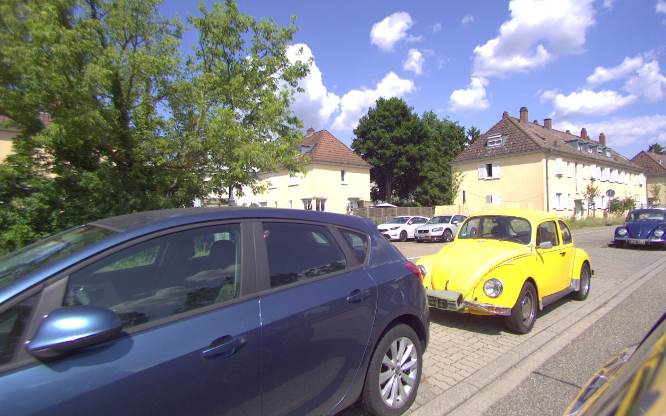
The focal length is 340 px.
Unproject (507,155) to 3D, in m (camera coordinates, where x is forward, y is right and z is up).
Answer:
(31.08, 16.16, 4.21)

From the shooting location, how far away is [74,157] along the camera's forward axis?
10.2 metres

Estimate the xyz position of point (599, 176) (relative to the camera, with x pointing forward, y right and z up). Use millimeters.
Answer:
(34931, 27518, 2725)

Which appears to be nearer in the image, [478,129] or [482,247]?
[482,247]

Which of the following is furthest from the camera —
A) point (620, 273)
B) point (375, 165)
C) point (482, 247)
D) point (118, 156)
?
point (375, 165)

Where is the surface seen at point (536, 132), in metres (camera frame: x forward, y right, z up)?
(31.95, 19.33, 6.37)

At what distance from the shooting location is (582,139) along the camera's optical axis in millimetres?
34985

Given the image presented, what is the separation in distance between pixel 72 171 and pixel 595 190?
118 ft

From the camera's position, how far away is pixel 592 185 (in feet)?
96.9

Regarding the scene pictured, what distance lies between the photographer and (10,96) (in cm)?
638

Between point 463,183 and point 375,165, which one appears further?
point 375,165

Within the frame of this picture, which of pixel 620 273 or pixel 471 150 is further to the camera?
pixel 471 150

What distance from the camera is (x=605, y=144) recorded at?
45395mm

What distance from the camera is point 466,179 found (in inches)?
1358

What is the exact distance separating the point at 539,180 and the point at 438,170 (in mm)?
26207

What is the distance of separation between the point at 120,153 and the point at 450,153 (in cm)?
4930

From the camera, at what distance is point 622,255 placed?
34.6 ft

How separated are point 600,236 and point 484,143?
1881cm

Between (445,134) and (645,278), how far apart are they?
48508mm

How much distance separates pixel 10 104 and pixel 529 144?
3314 cm

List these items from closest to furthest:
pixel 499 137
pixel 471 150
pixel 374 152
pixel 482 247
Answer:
pixel 482 247 → pixel 499 137 → pixel 471 150 → pixel 374 152

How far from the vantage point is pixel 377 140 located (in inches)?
1495

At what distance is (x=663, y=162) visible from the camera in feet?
171
